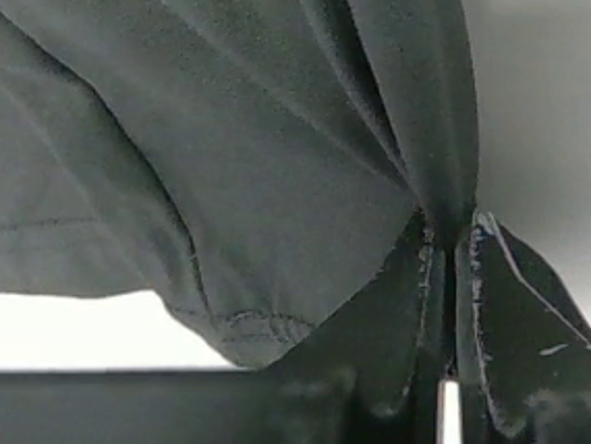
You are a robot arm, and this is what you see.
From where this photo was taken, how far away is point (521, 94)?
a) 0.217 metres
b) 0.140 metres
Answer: b)
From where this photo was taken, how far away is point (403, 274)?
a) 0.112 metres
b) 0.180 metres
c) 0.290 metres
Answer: a)
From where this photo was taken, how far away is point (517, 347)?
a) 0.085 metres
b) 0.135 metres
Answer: a)
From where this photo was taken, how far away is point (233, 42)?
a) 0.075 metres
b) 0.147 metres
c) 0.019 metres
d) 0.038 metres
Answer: b)
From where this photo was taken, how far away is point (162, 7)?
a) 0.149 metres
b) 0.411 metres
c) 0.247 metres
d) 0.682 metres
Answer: a)
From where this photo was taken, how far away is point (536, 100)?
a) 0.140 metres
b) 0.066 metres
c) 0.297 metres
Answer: a)
